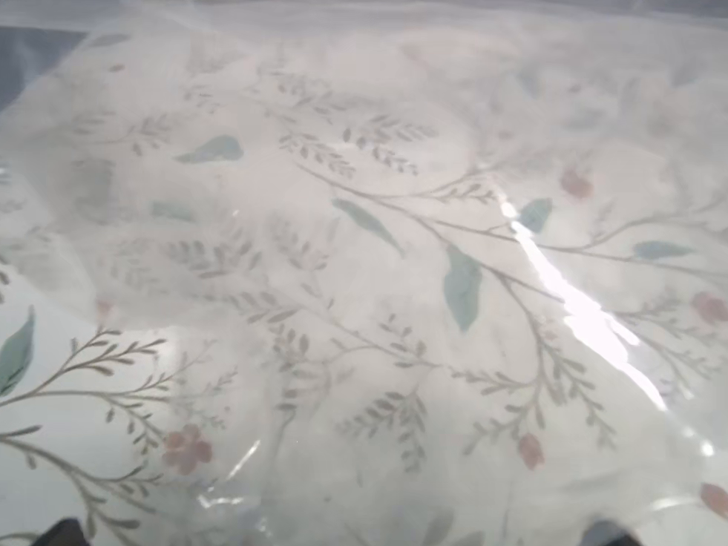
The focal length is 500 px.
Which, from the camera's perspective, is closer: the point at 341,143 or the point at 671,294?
the point at 671,294

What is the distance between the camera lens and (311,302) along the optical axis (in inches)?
7.41

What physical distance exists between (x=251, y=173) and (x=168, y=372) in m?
0.098

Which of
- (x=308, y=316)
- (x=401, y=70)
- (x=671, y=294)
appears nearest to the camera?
(x=308, y=316)

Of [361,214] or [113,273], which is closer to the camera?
[113,273]

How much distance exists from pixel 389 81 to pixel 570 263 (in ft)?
0.453

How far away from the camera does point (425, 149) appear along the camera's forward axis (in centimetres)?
24.7

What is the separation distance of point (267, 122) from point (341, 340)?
12.4 cm

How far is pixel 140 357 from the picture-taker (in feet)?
0.549

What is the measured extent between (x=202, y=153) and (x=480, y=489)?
0.584ft

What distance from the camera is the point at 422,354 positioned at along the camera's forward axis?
0.180 m

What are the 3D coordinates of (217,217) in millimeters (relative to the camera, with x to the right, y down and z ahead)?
(-63, -22, 208)

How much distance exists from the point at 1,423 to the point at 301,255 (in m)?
0.114

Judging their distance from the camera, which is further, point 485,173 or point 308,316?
point 485,173

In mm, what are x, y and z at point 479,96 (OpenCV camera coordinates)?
(63, -92, 280)

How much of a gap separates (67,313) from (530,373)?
0.166m

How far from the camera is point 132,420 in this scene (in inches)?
6.08

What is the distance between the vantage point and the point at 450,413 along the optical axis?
168 mm

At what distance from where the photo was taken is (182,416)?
6.19 inches

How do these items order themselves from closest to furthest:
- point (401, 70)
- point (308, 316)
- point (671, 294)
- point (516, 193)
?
point (308, 316) < point (671, 294) < point (516, 193) < point (401, 70)

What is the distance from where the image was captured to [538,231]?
0.222 m

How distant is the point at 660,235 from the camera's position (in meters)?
0.229

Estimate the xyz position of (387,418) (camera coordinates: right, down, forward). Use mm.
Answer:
(7, 44, 165)
